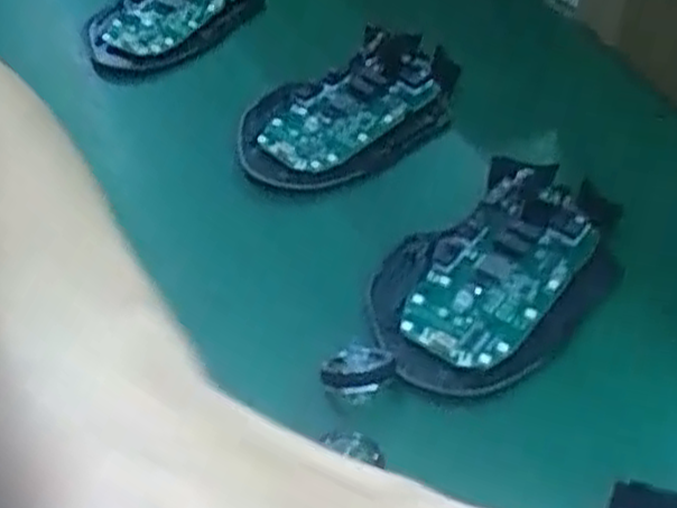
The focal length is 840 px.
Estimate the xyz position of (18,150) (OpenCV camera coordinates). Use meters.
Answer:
(-0.095, -0.031, 0.248)

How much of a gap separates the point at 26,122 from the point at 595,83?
0.346m

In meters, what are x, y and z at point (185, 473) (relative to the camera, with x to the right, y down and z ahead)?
(-0.027, 0.038, 0.147)

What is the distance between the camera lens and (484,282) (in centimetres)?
31.9

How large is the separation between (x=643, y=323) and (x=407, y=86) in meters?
0.153

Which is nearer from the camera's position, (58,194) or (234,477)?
(234,477)

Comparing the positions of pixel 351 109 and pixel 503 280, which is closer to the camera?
pixel 503 280

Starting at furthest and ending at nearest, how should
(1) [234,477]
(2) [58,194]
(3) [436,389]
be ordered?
(3) [436,389] > (2) [58,194] > (1) [234,477]

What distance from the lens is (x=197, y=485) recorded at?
0.146 metres

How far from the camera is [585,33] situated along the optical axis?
0.429 meters

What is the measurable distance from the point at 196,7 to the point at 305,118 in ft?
0.363

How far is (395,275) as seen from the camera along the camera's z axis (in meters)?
0.335

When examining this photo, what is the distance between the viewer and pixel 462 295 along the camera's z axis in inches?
12.40

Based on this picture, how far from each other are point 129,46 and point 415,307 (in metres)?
0.221

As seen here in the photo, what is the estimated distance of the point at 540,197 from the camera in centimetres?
34.5

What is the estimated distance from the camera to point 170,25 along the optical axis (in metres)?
0.434

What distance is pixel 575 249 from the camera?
0.331m

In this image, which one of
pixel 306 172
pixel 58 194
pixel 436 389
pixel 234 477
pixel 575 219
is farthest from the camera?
pixel 306 172

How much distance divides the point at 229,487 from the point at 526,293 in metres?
0.194

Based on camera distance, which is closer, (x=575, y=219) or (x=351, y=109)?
(x=575, y=219)

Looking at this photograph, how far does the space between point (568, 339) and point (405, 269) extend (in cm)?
6.8

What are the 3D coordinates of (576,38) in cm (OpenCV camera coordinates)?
(12.6, -11.4, 44.5)

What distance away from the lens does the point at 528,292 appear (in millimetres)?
317
